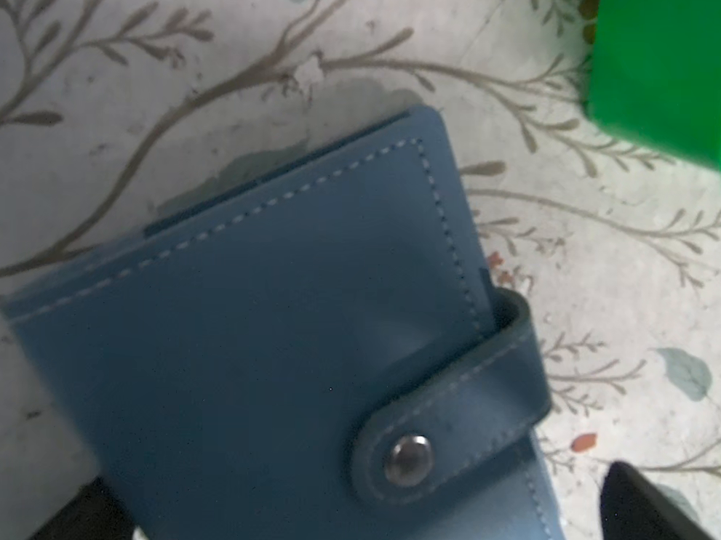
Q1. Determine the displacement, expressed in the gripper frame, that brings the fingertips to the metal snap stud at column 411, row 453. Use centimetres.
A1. It needs 0.9 cm to the right, 1.1 cm up and 0.0 cm forward.

